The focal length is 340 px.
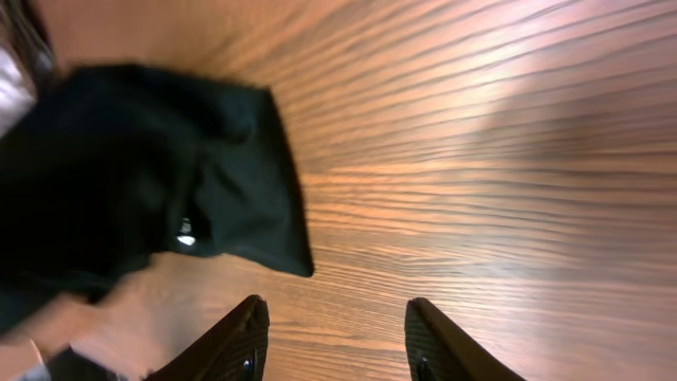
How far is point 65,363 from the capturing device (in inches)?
34.79

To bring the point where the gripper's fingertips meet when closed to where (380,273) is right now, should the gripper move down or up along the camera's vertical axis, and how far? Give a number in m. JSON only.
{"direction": "down", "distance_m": 0.035}

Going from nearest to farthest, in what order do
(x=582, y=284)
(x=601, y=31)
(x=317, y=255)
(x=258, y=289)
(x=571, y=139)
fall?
1. (x=601, y=31)
2. (x=571, y=139)
3. (x=582, y=284)
4. (x=317, y=255)
5. (x=258, y=289)

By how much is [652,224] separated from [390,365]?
9.01 inches

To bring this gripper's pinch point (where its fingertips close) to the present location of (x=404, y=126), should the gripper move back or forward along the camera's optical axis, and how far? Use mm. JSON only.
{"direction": "forward", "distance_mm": 138}

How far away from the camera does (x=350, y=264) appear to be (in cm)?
29.8

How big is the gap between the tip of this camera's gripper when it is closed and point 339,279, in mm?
223

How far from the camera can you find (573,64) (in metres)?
0.17

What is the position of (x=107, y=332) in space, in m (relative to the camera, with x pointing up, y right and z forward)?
(-0.293, -0.466, 0.694)

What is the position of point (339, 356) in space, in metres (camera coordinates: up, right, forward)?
(-0.170, 0.004, 0.348)

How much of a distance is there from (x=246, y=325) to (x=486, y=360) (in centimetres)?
4.9

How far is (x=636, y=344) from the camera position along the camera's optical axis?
0.670ft

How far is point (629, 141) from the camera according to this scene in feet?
0.57

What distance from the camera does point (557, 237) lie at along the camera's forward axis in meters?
0.21

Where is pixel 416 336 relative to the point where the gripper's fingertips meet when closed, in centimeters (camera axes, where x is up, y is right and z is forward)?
(-0.2, 2.0, -0.9)

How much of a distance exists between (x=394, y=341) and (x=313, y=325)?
0.09 metres

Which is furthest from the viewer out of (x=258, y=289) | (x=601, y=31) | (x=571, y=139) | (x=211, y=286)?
(x=211, y=286)

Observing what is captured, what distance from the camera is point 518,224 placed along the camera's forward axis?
8.51 inches

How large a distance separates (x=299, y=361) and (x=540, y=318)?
0.854 feet

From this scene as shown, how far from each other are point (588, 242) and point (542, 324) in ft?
0.22

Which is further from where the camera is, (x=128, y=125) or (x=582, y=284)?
(x=128, y=125)

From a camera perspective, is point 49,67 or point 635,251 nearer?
point 635,251

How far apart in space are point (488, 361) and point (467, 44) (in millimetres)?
186

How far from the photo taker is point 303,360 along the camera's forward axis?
0.38m

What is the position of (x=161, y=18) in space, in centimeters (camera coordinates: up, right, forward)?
(15.8, -16.2, 31.6)

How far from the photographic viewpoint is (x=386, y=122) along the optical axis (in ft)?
0.78
